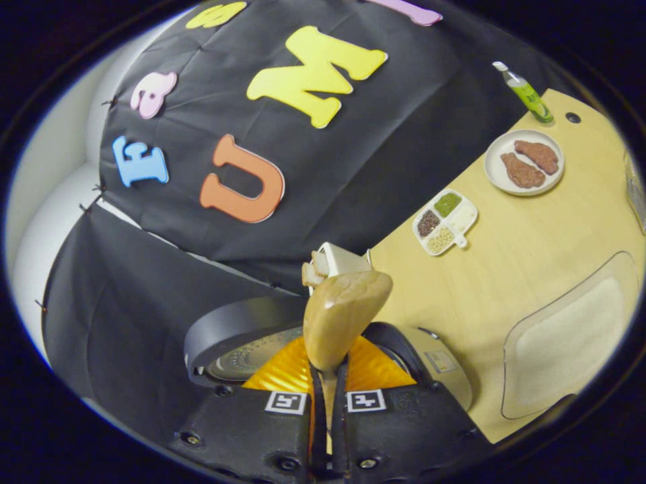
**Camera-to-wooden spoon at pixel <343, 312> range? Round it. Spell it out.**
eight centimetres

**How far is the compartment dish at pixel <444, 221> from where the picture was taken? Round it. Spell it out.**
forty-seven centimetres

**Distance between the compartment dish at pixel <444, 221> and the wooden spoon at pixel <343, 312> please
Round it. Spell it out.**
fifty centimetres

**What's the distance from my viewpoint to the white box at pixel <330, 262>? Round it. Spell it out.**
fifty-three centimetres

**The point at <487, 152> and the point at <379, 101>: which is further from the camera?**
the point at <379, 101>

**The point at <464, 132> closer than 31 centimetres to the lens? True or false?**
false

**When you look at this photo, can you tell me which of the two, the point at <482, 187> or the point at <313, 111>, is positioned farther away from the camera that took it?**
the point at <313, 111>

